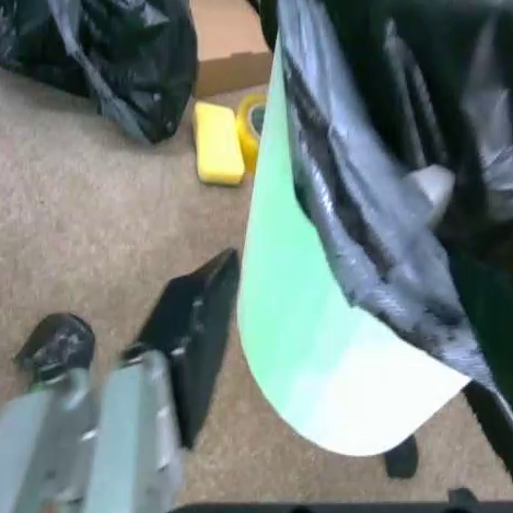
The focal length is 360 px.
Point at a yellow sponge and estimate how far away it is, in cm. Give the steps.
Position in the image: (219, 155)
Endpoints: (196, 145), (238, 141)
Span in pixels = √((238 - 196)² + (145 - 141)²) = 42 px
Actual span ≈ 6.7 cm
Depth = focal length × actual span / span in pixels = 360 × 6.7 / 42 = 57.4 cm
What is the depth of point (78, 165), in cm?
46.9
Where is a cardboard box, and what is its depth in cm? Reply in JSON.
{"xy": [234, 54], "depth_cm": 62.9}
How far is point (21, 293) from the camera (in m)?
0.375
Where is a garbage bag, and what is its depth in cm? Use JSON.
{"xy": [125, 55], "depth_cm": 46.0}
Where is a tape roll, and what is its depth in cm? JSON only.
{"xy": [251, 112], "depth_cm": 60.5}
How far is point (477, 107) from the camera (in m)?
0.117
